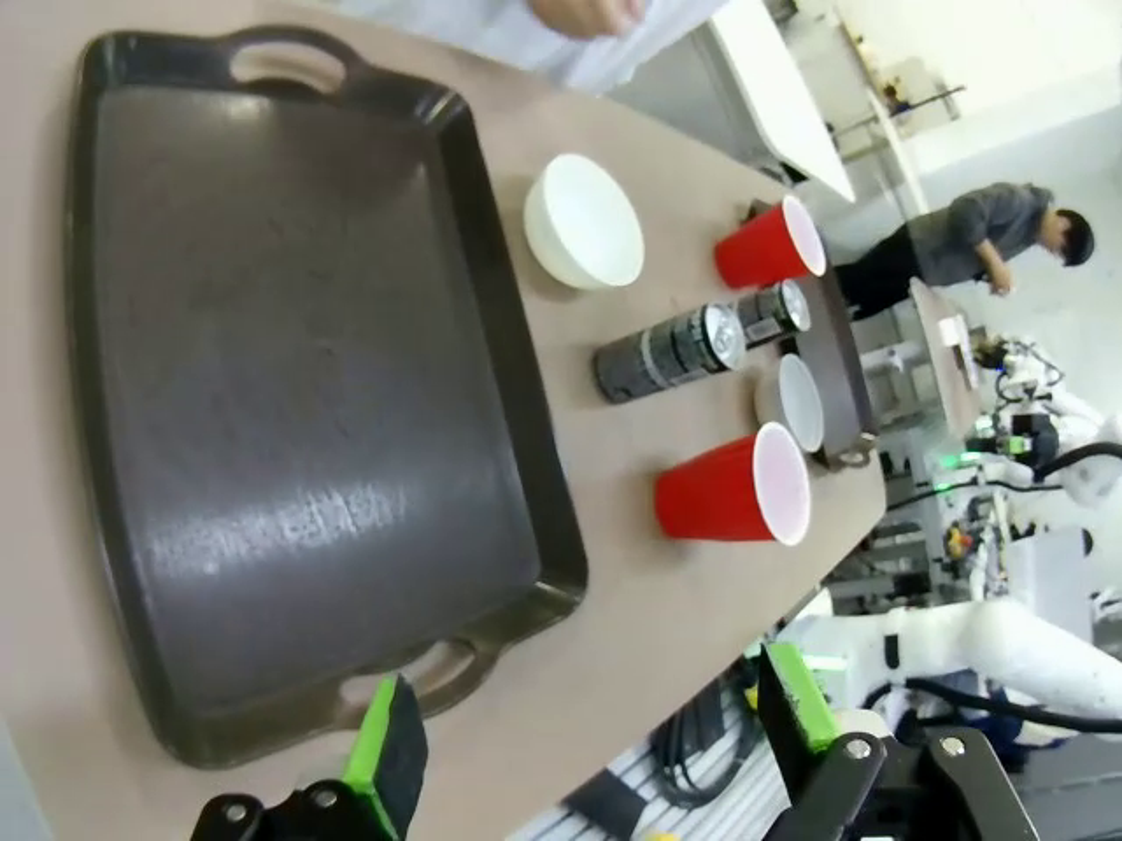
Could a parallel gripper set to 20 mm close around the black can at (695,346)? Reply YES or NO.
Answer:
NO.
Figure out the length of the cup at (745,489). A rough figure will do.
Answer:
128 mm.
Compute the depth of the cup at (745,489) in camera coordinates. A rough figure will do.
Answer:
453 mm.
Along the viewing direction, how far away is the white bowl at (579,214)? A rough figure will do.
Answer:
457 mm.
